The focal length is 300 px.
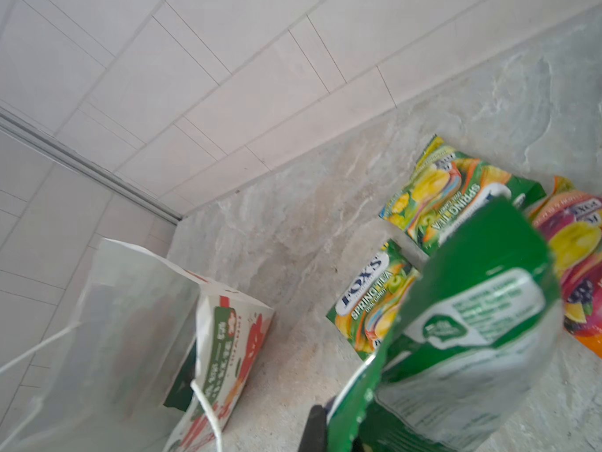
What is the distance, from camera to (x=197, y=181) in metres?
0.847

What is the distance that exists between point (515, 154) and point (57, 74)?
81.0cm

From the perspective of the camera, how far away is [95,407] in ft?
1.102

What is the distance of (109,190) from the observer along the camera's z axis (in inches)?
34.99

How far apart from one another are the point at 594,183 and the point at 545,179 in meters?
0.044

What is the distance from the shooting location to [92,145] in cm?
79.7

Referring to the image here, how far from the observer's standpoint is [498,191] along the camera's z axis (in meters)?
0.327

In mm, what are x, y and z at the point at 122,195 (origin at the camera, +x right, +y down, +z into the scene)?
(-497, -77, 907)

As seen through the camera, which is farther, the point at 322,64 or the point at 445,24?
the point at 322,64

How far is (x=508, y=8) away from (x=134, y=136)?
76.1cm

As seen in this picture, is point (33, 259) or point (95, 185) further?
point (95, 185)

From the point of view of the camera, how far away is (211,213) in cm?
83.4

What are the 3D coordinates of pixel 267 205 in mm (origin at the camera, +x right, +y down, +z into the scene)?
(-70, -37, 665)

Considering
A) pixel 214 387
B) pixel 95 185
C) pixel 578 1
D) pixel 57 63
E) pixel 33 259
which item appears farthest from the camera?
pixel 95 185

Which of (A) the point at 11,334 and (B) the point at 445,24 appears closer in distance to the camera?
(B) the point at 445,24

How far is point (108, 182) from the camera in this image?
875mm

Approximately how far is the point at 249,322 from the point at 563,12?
599mm

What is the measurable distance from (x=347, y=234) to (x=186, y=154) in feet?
1.573

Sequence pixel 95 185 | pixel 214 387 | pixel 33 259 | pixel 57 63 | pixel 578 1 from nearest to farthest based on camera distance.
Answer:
pixel 214 387, pixel 578 1, pixel 57 63, pixel 33 259, pixel 95 185

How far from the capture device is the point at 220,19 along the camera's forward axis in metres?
0.490

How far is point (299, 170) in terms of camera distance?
650 millimetres

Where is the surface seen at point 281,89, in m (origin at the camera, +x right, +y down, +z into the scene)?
(-0.033, -0.230, 0.568)

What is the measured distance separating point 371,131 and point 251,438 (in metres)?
0.517
